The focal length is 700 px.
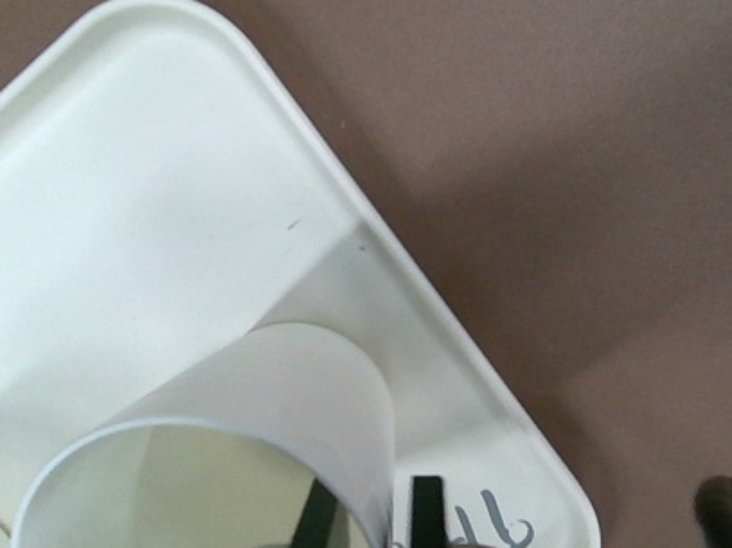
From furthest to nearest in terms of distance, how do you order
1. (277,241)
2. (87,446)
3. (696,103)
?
(277,241) → (696,103) → (87,446)

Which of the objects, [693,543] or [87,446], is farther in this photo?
[693,543]

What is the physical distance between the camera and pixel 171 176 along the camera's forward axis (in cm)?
20.5

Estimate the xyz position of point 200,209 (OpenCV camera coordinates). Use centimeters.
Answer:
(-4.8, -1.9, 20.6)

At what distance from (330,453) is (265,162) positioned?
8.9 cm

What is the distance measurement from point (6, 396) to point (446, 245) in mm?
154

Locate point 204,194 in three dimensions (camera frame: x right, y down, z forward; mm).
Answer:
(-46, -23, 205)

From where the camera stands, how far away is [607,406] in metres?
0.21

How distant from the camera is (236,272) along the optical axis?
0.689ft

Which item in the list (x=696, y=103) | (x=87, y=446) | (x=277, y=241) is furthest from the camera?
(x=277, y=241)

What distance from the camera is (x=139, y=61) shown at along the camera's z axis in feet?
0.64

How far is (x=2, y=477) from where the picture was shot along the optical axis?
0.25 metres

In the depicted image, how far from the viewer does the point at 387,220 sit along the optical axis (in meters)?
0.20

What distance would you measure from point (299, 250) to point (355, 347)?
0.109 feet

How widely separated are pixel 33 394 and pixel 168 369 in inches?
1.93

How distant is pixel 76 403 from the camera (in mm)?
234

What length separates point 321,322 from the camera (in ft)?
0.69

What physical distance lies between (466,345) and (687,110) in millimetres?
89

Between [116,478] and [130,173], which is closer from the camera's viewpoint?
[116,478]

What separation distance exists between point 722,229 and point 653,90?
43mm

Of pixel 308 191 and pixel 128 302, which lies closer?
pixel 308 191

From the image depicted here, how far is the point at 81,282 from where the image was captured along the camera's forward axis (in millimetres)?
220

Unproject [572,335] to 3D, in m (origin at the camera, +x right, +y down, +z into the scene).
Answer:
(0.061, 0.018, 0.202)
